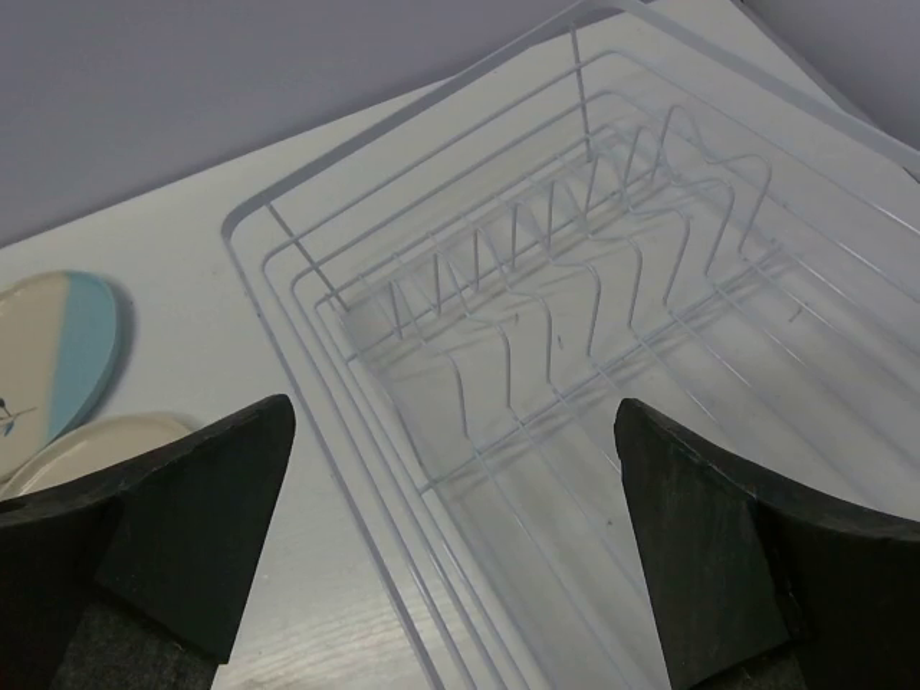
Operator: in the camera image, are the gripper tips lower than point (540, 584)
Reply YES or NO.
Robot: NO
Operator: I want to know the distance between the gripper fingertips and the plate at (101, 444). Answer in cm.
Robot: 39.5
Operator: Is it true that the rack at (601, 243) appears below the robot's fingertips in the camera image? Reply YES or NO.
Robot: NO
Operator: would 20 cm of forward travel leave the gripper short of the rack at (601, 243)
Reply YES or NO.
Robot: YES
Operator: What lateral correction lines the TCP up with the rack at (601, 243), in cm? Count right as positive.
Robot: +9.9
